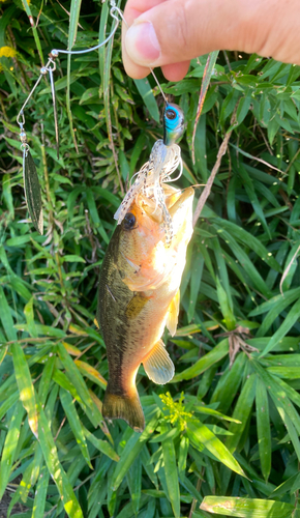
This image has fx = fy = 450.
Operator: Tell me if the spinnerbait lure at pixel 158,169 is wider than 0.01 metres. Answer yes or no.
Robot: yes
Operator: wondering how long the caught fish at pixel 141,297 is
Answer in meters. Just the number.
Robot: 0.167
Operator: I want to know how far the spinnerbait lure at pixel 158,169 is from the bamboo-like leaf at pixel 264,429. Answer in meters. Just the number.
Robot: 0.312
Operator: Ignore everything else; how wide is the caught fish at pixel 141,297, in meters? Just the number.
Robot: 0.056
